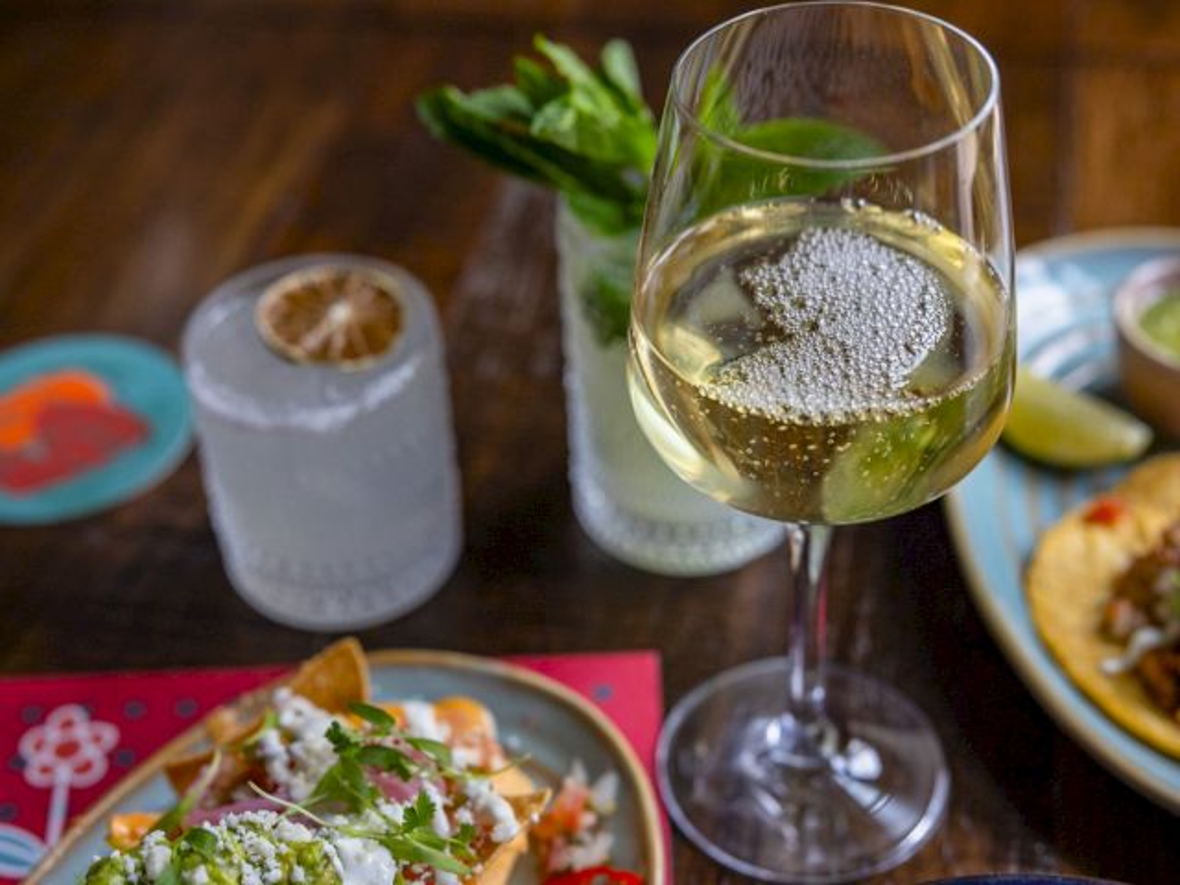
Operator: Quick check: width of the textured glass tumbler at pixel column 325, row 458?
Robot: The textured glass tumbler at pixel column 325, row 458 is roughly 7.7 centimeters across.
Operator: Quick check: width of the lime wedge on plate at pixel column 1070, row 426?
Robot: The lime wedge on plate at pixel column 1070, row 426 is roughly 2.4 centimeters across.
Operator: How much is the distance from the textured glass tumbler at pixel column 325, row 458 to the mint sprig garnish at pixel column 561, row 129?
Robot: The segment joining the textured glass tumbler at pixel column 325, row 458 and the mint sprig garnish at pixel column 561, row 129 has a length of 12.5 centimeters.
